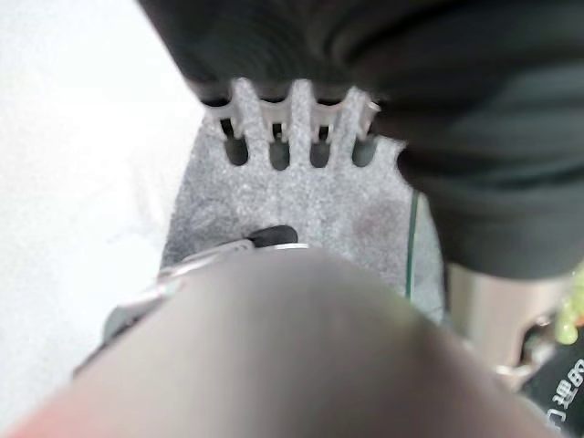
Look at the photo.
Prompt: Is it more than 7cm from the camera to point <324, 397>? Write 1 for yes and 0 for no.
Response: 1

Prompt: what is distance of point <151, 403> to the camera
Give it in centimeters.
Response: 8.4

Prompt: Could you estimate how far point <433, 286> is from the camera? Give it in centimeters.
Response: 72.1

Prompt: the depth at point <82, 20>? Give it in centimeters.
Response: 60.8

